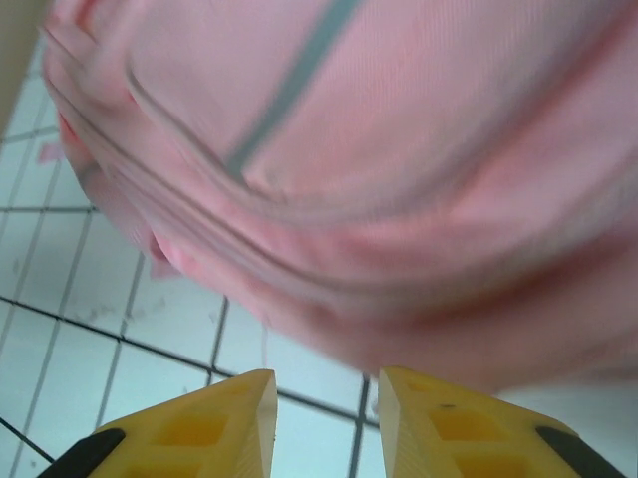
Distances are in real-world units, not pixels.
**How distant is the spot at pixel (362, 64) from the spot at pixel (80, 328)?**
around 321 millimeters

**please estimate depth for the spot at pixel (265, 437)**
around 78 millimeters

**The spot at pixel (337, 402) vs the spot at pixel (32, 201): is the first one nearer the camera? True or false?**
true

